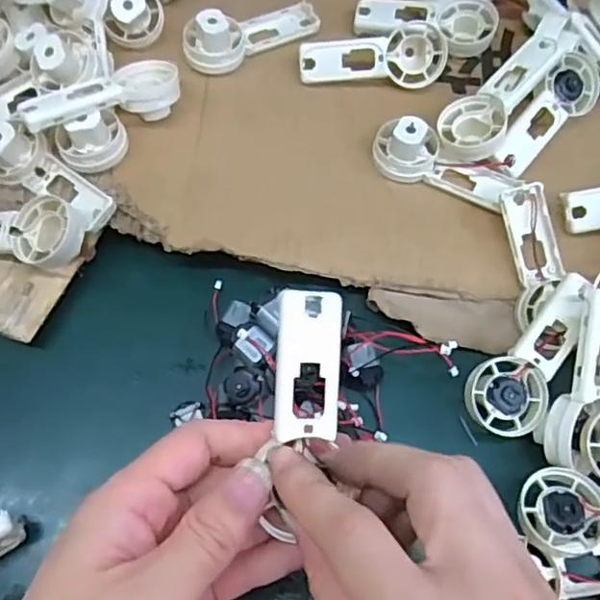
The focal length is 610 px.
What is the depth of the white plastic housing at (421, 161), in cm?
36.4
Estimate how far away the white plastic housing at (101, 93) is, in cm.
36.3
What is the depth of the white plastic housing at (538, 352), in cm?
32.0
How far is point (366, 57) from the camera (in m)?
0.39
